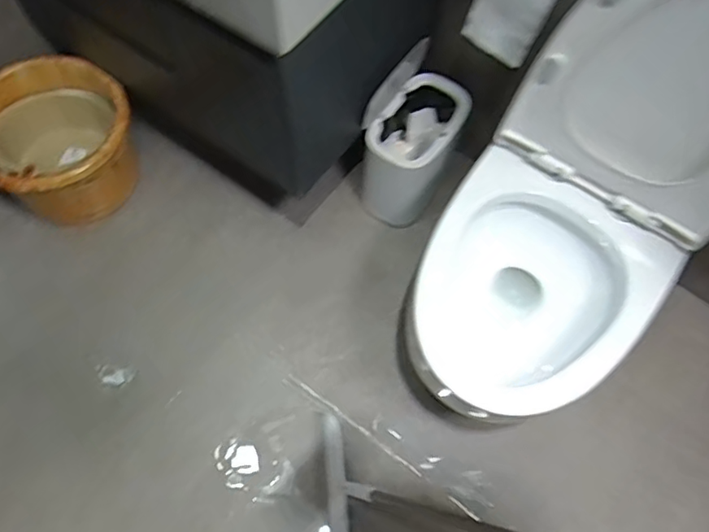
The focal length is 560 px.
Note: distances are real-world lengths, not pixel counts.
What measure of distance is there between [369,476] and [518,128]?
794mm

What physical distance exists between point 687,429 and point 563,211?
76.3cm

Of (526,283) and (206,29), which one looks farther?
(526,283)

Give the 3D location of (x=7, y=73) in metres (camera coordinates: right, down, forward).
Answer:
(-0.818, -0.453, 1.320)

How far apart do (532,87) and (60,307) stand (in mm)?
1298

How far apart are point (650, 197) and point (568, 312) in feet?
1.050

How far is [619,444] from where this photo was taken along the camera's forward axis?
141.8 cm

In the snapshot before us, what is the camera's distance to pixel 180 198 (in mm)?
1423

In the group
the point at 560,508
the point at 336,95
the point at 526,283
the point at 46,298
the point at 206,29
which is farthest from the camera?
the point at 46,298

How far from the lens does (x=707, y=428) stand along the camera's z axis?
4.728 feet

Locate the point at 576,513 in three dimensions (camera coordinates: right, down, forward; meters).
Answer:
(0.546, 0.608, 1.375)

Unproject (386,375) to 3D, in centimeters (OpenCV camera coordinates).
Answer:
(8.2, 28.0, 143.5)

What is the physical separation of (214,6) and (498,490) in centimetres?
124.3

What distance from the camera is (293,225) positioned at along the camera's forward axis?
4.933 feet

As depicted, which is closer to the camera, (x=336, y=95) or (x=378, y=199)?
(x=336, y=95)

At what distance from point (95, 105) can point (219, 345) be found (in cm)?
68.5

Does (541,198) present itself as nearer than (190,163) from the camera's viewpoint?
Yes

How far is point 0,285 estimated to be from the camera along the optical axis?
1474mm

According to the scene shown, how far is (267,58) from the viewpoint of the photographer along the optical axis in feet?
2.730

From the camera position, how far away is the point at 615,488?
138.8cm

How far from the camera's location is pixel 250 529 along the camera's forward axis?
1.241 m

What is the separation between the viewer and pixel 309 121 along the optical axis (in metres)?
1.016

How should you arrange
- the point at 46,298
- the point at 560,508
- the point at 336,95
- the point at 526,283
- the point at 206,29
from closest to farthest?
the point at 206,29
the point at 336,95
the point at 526,283
the point at 560,508
the point at 46,298
